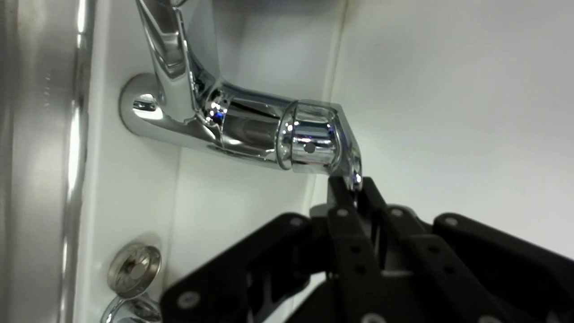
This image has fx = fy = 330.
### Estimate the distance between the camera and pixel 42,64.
Approx. 27.5 centimetres.

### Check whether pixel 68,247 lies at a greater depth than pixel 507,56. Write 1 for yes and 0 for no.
1

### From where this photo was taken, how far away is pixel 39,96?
Approx. 28.0 centimetres.

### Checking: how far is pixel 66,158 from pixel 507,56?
Approx. 35.9 centimetres.

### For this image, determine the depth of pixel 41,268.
Approx. 30.4 centimetres.

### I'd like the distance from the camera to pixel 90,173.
Approx. 27.7 centimetres.

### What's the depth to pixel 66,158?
Approx. 27.8 centimetres.

